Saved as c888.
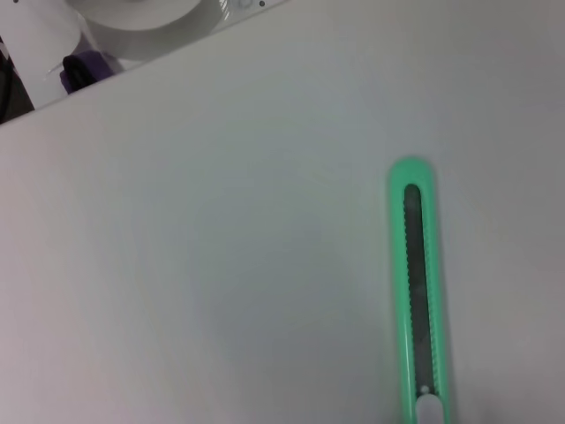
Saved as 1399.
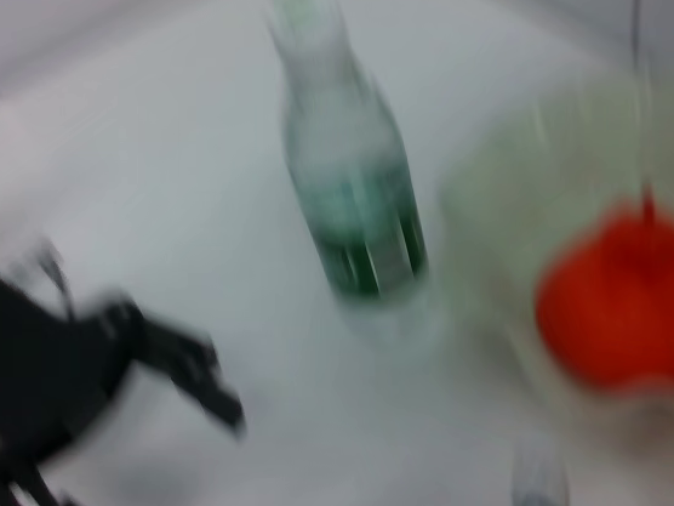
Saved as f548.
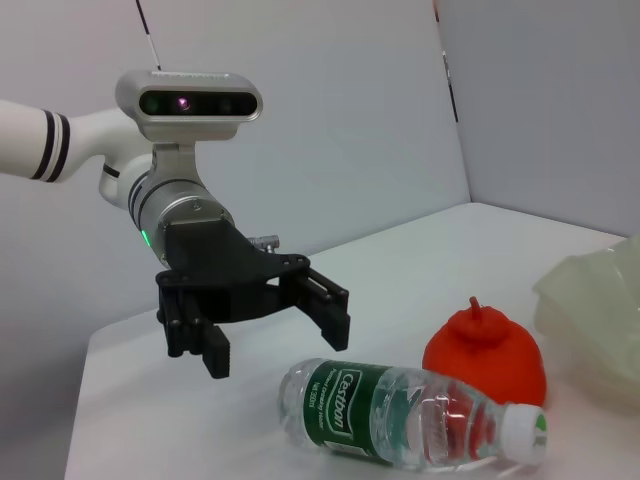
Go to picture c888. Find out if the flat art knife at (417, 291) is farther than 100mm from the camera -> yes
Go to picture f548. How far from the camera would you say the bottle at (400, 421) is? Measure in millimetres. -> From where the picture was taken, the bottle at (400, 421) is about 369mm away.
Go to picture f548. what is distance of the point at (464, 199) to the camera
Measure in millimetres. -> The depth of the point at (464, 199) is 973mm.
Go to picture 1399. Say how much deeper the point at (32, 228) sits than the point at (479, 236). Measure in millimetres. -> The distance from the camera to the point at (32, 228) exceeds that to the point at (479, 236) by 174mm.
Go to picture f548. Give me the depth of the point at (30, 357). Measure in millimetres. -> In camera coordinates, the point at (30, 357) has a depth of 823mm.
